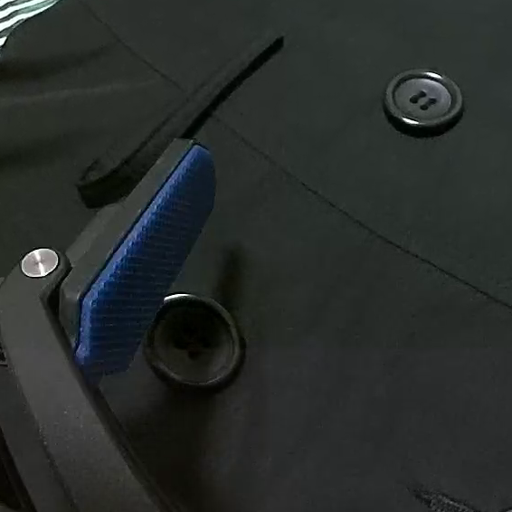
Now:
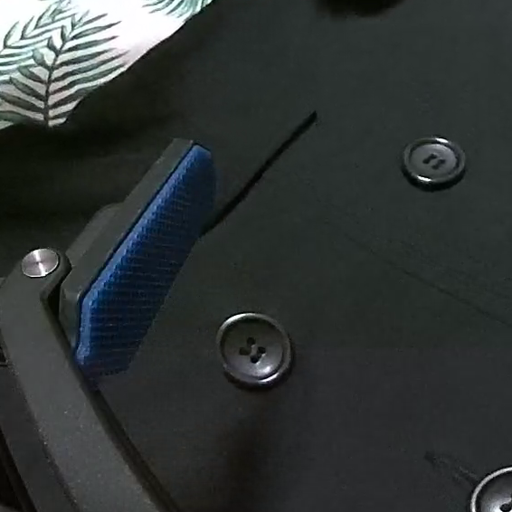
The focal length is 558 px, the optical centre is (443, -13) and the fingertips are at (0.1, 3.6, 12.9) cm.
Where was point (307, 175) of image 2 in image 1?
[267, 114]
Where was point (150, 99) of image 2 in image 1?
[95, 29]
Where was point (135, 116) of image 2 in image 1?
[76, 47]
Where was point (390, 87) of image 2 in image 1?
[371, 10]
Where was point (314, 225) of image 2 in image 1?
[273, 178]
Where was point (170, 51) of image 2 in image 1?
out of view
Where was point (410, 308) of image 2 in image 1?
[392, 290]
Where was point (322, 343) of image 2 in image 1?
[279, 334]
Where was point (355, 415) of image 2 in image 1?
[320, 432]
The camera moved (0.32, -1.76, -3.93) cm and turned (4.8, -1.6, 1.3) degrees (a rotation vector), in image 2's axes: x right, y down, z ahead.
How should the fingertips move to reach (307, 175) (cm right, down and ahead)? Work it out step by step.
Same point in image 1: (267, 114)
Lens distortion: large, but it mostly cancels out here
Without the rotation = (267, 114) rotated by (-4.8, 1.6, -1.3) degrees = (284, 167)
Shift in x = 284 - 307 = -23 px
Pixels from centre = 284 - 443 = -159 px
Depth = (focal length * move right - pixels from centre * move ahead) / shift = (558 * 0.32 - (-159) * (-3.93)) / (-23) = (178.56 - 624.87) / (-23) = -446.31 / (-23) = 19.4 cm
Right of the camera ~ -5.0 cm
Down from the camera ~ 7.0 cm
From the fingertips = (right, down, depth) - fingertips = (-5.0, 7.0, 19.4) - (0.1, 3.6, 12.9) = (-5.1, 3.4, 6.5) cm
Between the fingers? no
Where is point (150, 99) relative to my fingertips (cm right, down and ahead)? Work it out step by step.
Same point in image 1: (95, 29)
Lens distortion: too large to triangulate
Depth ~ 22.6 cm
Right of the camera ~ -13.4 cm
Down from the camera ~ 5.1 cm
From the fingertips = (right, down, depth) - fingertips = (-13.4, 5.1, 22.6) - (0.1, 3.6, 12.9) = (-13.5, 1.5, 9.7) cm
Between the fingers? no
